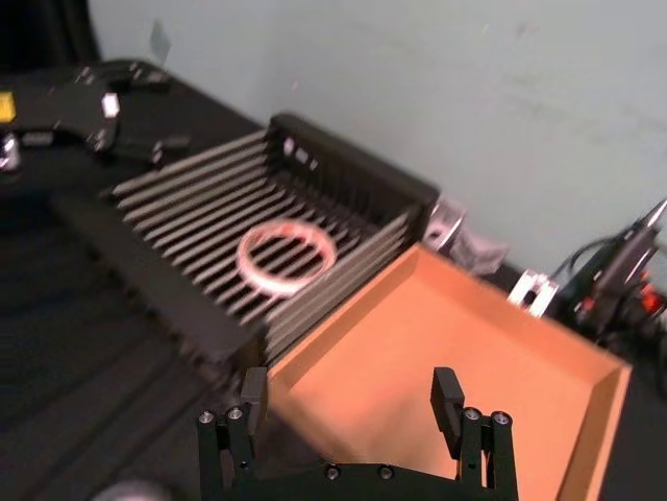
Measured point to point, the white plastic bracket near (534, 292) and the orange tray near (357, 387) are 21.0 cm apart.
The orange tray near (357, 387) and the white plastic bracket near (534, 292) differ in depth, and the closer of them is the orange tray.
